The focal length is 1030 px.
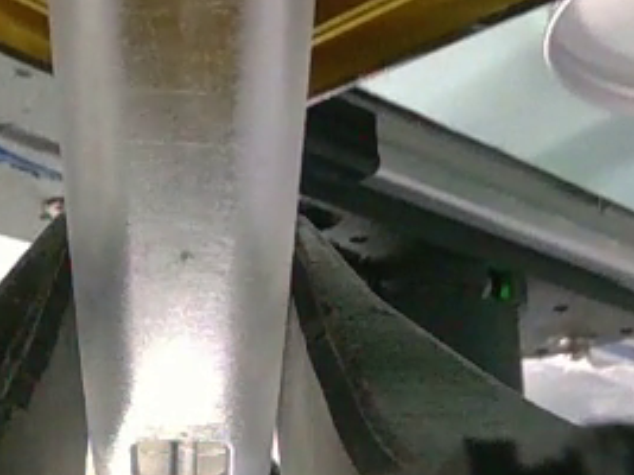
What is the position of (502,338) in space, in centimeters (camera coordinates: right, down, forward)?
(5.9, 3.2, 35.2)

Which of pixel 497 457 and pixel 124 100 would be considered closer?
pixel 497 457

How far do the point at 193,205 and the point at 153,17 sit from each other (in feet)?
0.07

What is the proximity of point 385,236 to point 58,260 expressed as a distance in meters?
0.23

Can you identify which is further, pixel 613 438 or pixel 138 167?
pixel 138 167

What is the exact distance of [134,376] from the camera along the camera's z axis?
0.12 meters

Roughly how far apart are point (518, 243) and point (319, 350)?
10.86 inches

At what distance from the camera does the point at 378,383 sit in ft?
0.29

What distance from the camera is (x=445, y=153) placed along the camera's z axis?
0.33 meters

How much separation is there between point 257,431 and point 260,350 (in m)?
0.01

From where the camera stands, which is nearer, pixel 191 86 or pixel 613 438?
pixel 613 438

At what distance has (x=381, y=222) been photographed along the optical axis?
0.33 meters

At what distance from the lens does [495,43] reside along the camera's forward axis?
0.25m

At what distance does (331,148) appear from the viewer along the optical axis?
0.30 meters

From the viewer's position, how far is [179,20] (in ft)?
0.30

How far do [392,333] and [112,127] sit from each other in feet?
0.11

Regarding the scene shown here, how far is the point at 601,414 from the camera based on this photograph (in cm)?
58.1

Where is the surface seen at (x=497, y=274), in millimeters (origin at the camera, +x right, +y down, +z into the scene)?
(59, 11, 357)

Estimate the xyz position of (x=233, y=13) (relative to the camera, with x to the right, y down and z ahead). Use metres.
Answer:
(-0.008, -0.021, 0.093)

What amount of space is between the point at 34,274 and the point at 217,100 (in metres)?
0.03

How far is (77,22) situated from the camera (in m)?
0.09
